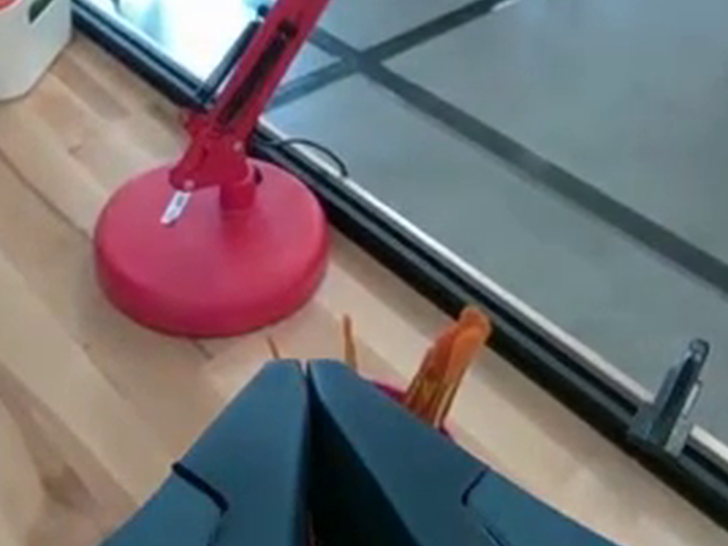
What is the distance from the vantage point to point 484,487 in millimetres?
74

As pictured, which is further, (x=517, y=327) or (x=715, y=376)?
(x=715, y=376)

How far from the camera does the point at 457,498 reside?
0.235 feet

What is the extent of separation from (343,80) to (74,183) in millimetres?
1708

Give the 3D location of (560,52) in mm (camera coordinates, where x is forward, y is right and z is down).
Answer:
(2387, 503, -576)

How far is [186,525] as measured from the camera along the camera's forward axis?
0.213 ft

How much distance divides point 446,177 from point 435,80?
1.294 ft

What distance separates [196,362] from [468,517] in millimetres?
443

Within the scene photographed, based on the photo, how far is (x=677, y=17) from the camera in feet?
8.354

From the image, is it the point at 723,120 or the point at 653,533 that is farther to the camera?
the point at 723,120

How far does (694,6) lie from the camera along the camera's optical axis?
2587 mm

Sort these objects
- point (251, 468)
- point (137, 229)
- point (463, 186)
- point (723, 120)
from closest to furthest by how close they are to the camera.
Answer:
point (251, 468)
point (137, 229)
point (463, 186)
point (723, 120)

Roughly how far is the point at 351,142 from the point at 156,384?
162.0cm

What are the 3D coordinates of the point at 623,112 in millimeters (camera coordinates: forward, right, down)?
(2200, 606, -383)

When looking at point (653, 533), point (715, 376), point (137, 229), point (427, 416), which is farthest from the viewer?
point (715, 376)

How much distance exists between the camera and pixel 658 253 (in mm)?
1849

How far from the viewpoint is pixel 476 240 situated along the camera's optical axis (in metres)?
1.845

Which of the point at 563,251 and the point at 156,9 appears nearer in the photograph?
the point at 563,251

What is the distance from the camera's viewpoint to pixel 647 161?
206.2cm

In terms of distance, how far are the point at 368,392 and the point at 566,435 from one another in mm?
404

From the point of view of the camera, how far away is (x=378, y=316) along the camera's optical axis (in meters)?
0.532

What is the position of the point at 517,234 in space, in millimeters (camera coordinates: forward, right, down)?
(1866, 304, -79)

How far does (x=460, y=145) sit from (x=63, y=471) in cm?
172.7
